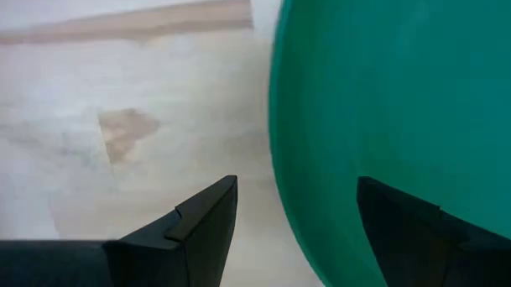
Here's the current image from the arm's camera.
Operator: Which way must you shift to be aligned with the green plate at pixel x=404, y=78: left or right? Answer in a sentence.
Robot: The answer is right.
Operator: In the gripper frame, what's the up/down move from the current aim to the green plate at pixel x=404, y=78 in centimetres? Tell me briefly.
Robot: Target offset 3.9 centimeters up.
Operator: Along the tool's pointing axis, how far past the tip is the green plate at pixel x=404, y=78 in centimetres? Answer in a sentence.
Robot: That'd be 3.2 centimeters.
